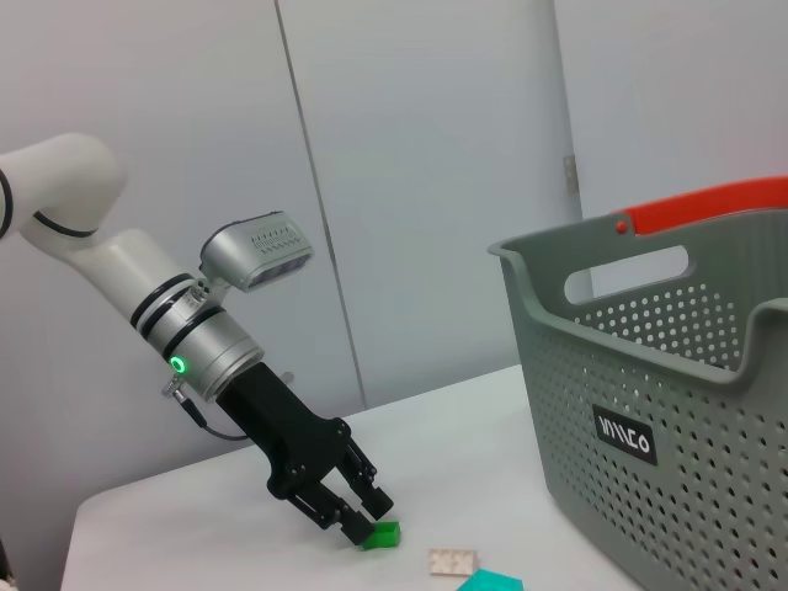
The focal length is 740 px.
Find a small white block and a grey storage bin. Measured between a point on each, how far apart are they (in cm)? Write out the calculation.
Small white block: at (456, 563), depth ≈ 51.9 cm
Grey storage bin: at (663, 443), depth ≈ 37.6 cm
Difference across the image ≈ 14.5 cm
Depth difference = 51.9 - 37.6 = 14.3 cm
Distance = √(difference across the image² + depth difference²) = √(14.5² + 14.3²) = 20.4 cm
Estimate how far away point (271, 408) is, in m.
0.531
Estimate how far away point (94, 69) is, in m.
0.752
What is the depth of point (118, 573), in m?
0.600
